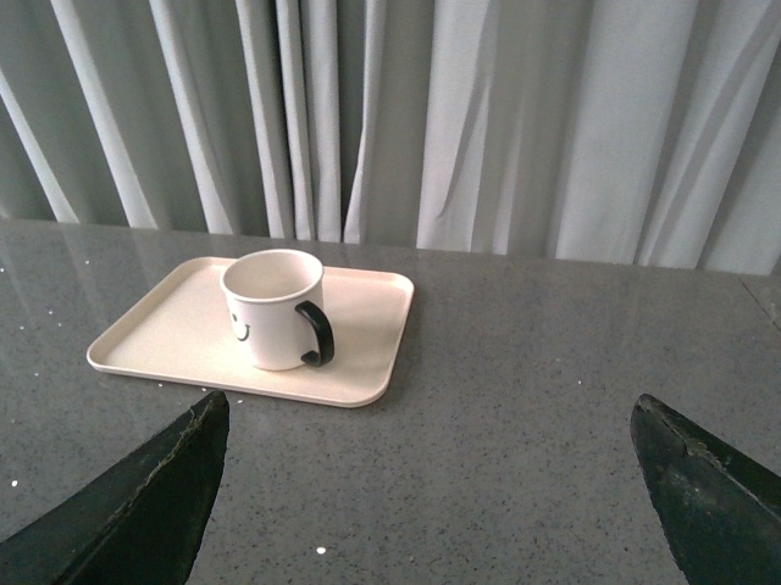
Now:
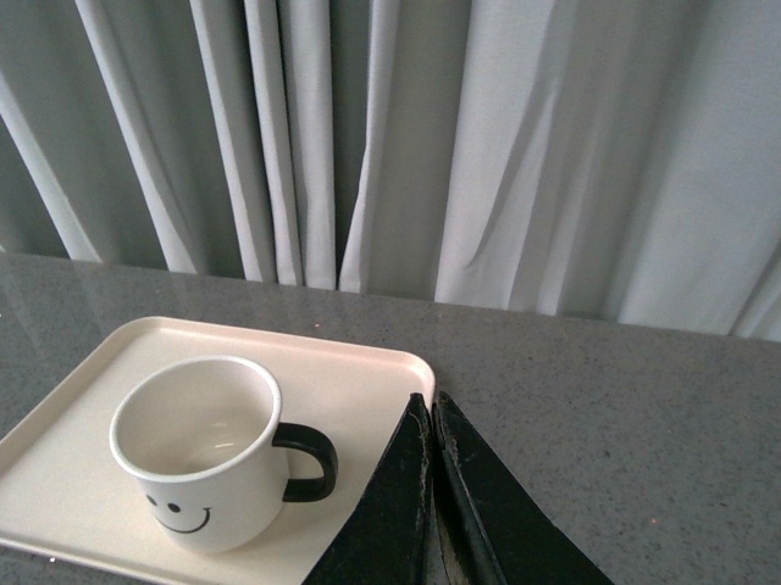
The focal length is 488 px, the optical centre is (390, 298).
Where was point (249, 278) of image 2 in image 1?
[274, 236]
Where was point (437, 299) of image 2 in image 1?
[418, 246]
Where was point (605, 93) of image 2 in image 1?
[525, 86]
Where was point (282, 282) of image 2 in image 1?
[299, 238]
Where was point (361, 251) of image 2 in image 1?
[360, 209]
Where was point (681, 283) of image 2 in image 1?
[593, 223]
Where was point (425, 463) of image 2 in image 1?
on the gripper
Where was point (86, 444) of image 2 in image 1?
[171, 329]
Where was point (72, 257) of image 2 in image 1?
[132, 226]
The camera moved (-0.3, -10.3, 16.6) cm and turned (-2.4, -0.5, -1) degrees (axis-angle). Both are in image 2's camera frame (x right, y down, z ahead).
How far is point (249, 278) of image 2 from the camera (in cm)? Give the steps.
In image 1: (274, 236)
Lens distortion: small
Corrected for the turn = (274, 236) rotated by (2.4, 0.5, 1) degrees = (279, 213)
Shift in y = 213 - 278 = -65 px
Pixels from centre = 213 - 298 = -85 px
Depth = (focal length × move down - pixels from centre × move ahead) / shift = (488 × (-10.3) - (-85) × 16.6) / (-65) = (-5026.4 - (-1411)) / (-65) = -3615.4 / (-65) = 55.6 cm
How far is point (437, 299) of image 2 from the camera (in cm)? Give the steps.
In image 1: (418, 246)
Lens distortion: small
Corrected for the turn = (418, 246) rotated by (2.4, 0.5, 1) degrees = (424, 226)
Shift in y = 226 - 299 = -73 px
Pixels from centre = 226 - 298 = -72 px
Depth = (focal length × move down - pixels from centre × move ahead) / shift = (488 × (-10.3) - (-72) × 16.6) / (-73) = (-5026.4 - (-1195.2)) / (-73) = -3831.2 / (-73) = 52.5 cm
